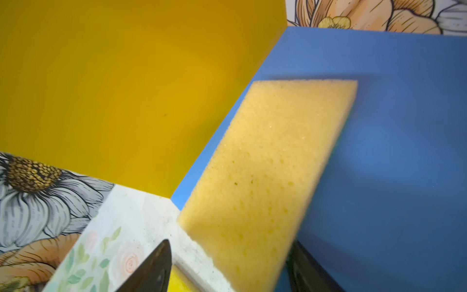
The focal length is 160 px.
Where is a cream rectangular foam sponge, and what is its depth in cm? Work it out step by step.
Location: (242, 214)
Edge pixels: (219, 269), (300, 80)
Span in the image = sqrt((300 - 219)^2 + (269 - 80)^2) = 206 px
Physical span: about 12.4 cm
Depth = focal length * physical span / span in the image = 160 * 12.4 / 206 = 9.6 cm
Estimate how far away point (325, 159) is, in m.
0.09
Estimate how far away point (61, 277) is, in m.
0.37
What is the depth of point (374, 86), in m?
0.11
